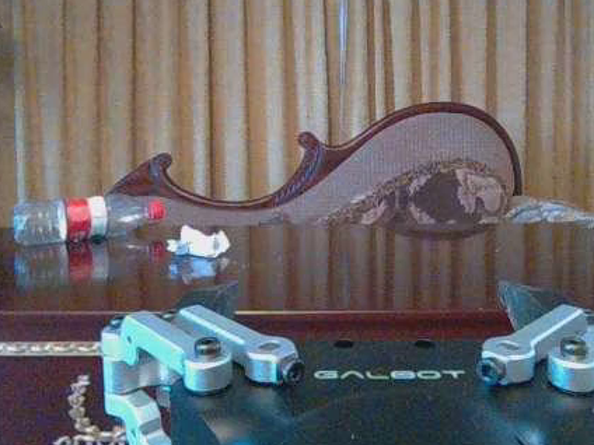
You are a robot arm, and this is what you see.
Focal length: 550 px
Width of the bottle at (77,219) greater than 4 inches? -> No.
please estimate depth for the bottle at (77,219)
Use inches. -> I'd estimate 30.8 inches.
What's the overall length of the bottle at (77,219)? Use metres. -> 0.208 metres.
